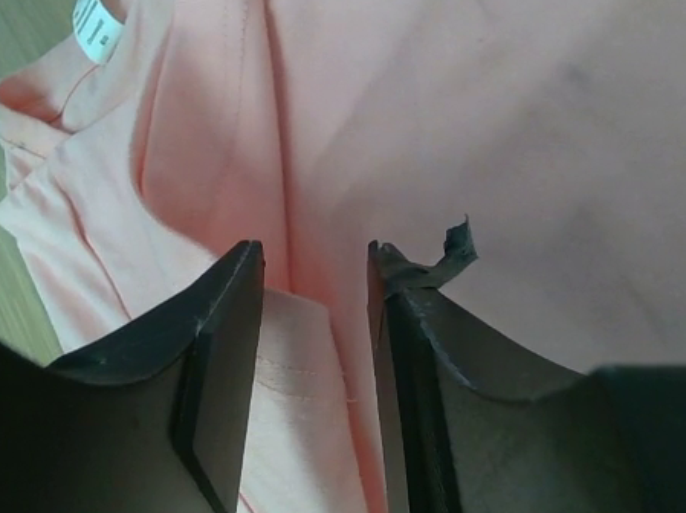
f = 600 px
How distant is the small white tag from the gripper fingertips?

About 14cm

Determine whether the pink cloth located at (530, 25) is within 5.5cm of the end-effector fingertips. Answer yes or no.

No

